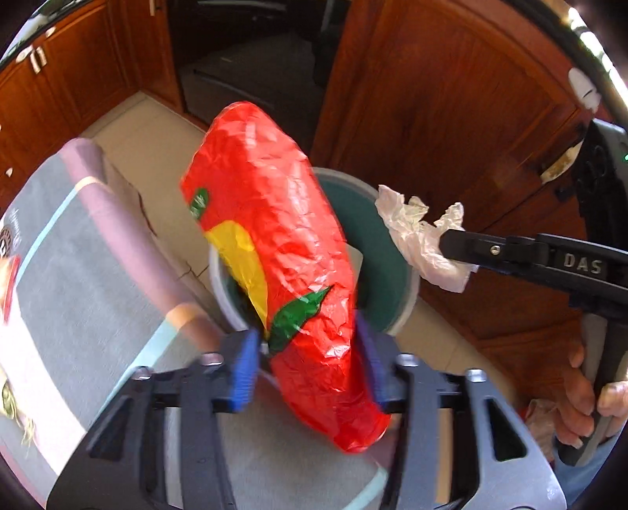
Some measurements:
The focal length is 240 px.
What is the direct line distance between pixel x=307, y=147 and the crumpled red snack bag seen at x=283, y=251?
They're about 43.4 cm apart.
is the tissue seen at x=420, y=235 nearer to camera compared to the crumpled red snack bag seen at x=283, y=251
Yes or no?
No.
How far does pixel x=267, y=296 lie from the point of view of this shot?
Roughly 10.1 cm.
What is the distance between the camera and pixel x=307, y=147?
47.1 cm or so.
